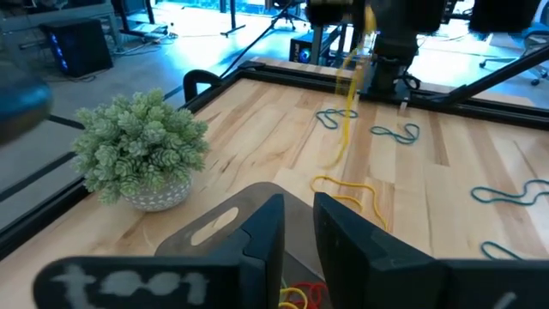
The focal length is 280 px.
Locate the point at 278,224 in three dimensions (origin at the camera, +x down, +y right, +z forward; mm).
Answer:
(19, 1, 79)

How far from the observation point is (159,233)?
13.30 inches

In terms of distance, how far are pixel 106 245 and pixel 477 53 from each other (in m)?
4.941

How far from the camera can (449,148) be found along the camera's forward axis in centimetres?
51.3

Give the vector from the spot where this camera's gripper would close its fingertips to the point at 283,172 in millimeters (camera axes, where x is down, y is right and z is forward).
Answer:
(6, 1, 331)

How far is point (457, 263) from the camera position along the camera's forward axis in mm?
36

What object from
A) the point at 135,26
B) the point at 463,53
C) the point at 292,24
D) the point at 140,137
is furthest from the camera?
the point at 292,24

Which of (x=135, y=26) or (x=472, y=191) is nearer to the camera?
(x=472, y=191)

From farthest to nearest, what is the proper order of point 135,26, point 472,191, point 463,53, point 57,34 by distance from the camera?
1. point 135,26
2. point 463,53
3. point 57,34
4. point 472,191

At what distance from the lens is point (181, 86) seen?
285.2cm

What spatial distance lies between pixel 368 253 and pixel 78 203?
0.422m

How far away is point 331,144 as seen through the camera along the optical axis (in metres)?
0.509

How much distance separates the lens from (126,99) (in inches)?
12.90

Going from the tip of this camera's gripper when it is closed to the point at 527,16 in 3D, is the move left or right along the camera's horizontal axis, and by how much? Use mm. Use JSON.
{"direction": "right", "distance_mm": 175}

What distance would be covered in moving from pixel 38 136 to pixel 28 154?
0.236 meters

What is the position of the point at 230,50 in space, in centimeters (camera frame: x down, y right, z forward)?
(-150.5, -64.6, 389.9)

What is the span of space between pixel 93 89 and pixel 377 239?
3276 mm

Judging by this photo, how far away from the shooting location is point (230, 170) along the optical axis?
0.439 meters

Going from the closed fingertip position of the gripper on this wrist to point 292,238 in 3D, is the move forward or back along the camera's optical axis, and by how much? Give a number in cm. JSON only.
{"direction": "forward", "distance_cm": 20.3}

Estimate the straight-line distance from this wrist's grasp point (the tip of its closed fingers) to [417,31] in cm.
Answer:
20.4

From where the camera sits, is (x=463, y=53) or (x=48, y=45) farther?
(x=463, y=53)

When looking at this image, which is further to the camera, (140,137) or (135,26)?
(135,26)

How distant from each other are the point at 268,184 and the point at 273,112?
1.106ft

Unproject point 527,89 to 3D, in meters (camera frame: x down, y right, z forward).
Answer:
(-0.726, 2.694, 2.953)

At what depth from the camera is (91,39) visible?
2.911 meters

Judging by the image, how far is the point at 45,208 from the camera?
343mm

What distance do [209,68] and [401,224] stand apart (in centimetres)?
329.9
